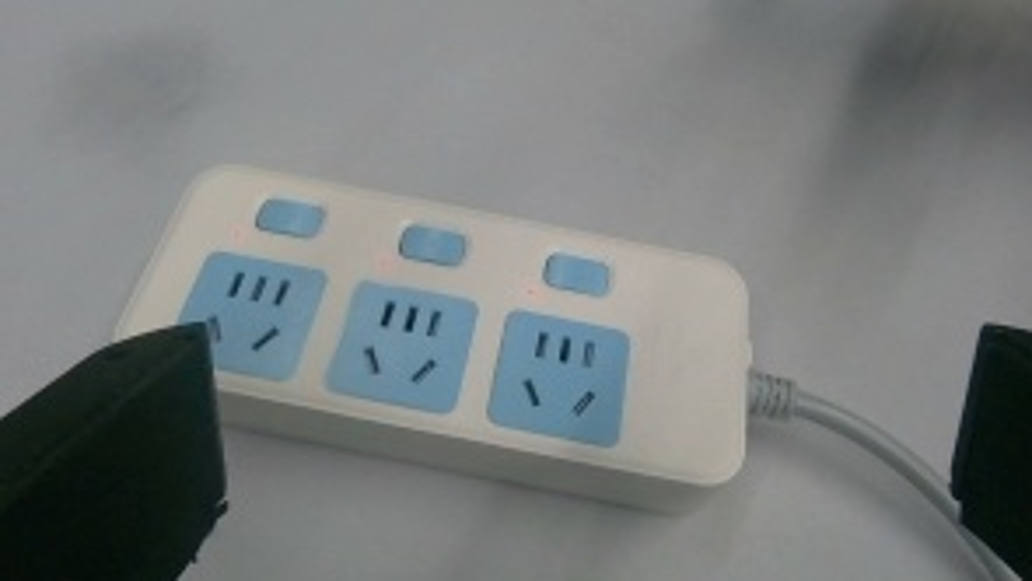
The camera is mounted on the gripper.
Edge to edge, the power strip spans 2.9 inches.
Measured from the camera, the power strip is 8.0 inches away.
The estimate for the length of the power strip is 6.4 inches.
